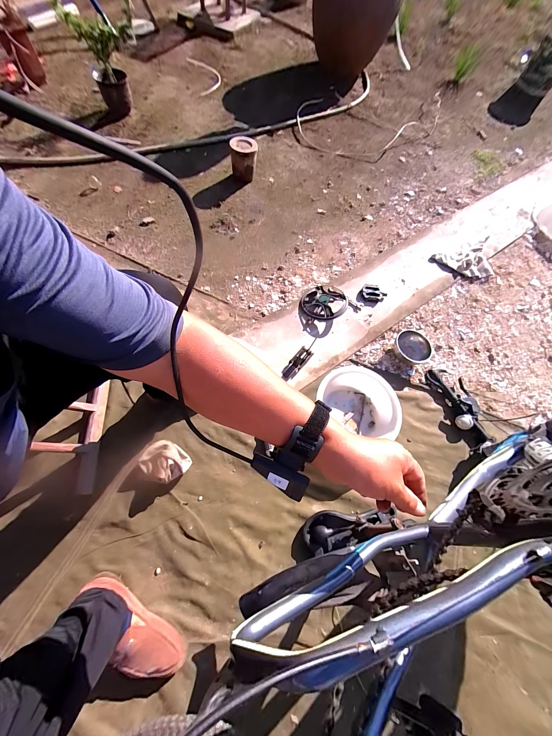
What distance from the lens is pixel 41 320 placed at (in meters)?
0.18

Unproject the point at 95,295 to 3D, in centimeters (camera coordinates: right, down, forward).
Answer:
(-13.4, -5.4, 18.9)

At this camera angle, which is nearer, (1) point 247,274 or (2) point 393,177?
(1) point 247,274

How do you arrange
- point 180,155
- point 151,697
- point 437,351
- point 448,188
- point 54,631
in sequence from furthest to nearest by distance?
1. point 180,155
2. point 448,188
3. point 437,351
4. point 151,697
5. point 54,631

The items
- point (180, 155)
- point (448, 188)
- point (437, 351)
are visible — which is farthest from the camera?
point (180, 155)

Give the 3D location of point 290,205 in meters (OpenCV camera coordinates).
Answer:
(0.070, -0.798, 1.250)

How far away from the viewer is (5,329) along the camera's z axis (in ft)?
0.59

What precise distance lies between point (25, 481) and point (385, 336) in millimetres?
1149

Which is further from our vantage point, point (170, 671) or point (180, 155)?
point (180, 155)

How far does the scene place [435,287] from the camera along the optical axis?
1050 millimetres

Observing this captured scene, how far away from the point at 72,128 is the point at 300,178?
4.357 ft

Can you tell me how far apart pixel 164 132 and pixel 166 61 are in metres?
0.99

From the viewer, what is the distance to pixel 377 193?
1262mm

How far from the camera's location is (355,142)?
141.8cm

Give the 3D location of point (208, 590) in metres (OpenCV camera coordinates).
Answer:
(-0.159, 0.523, 0.599)

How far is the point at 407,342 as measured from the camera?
2.978ft

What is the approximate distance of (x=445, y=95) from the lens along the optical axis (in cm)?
150.0

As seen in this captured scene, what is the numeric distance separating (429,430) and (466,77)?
2.21 metres

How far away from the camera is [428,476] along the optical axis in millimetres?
749

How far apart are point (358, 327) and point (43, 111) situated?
214.8 centimetres

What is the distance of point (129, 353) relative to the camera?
232 millimetres

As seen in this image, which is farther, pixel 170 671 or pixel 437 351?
pixel 437 351

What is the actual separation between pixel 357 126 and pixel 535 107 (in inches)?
44.85
